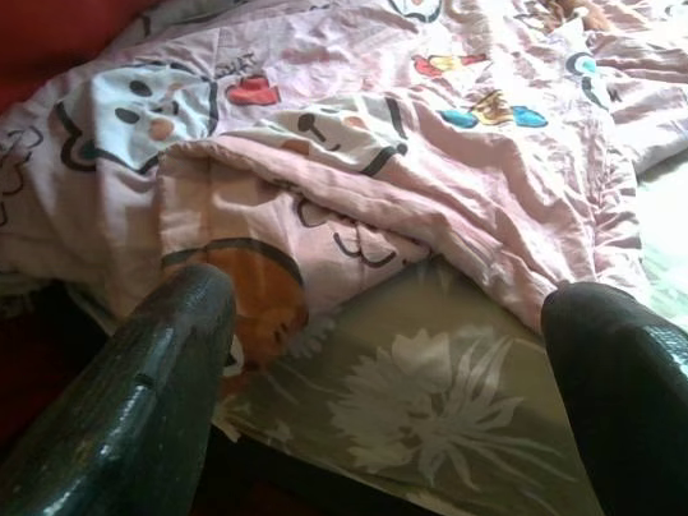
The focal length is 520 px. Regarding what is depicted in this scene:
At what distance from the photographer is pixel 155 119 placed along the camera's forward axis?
0.545 m

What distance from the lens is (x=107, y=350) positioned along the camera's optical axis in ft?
0.227

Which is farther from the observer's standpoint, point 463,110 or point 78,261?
point 463,110

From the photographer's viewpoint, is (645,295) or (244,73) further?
(244,73)

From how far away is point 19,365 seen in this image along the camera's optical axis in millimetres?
742

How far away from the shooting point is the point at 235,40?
68.0 centimetres

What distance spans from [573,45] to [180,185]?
535 mm

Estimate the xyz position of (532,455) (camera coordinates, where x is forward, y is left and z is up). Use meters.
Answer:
(0.405, -0.152, -0.160)

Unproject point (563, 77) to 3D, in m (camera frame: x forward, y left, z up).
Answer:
(0.629, -0.270, 0.222)

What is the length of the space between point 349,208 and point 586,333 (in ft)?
1.175

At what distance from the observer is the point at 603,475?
7.7 centimetres

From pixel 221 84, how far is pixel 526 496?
548 millimetres

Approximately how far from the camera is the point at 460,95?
0.609m

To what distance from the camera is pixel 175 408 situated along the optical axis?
0.221ft

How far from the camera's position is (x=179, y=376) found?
0.226 ft

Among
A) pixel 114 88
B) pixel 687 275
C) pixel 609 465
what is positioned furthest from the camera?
pixel 114 88

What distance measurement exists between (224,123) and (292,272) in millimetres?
256

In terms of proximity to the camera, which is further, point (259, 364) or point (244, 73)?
point (244, 73)

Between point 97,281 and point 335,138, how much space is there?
273 mm

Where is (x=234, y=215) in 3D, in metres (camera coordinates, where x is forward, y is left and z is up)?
(0.429, 0.092, 0.035)

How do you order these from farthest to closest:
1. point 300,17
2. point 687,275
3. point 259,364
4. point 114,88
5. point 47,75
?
point 300,17 > point 47,75 > point 114,88 > point 687,275 > point 259,364

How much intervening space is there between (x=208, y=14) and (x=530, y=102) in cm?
53.0

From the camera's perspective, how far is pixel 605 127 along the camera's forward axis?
0.545 m
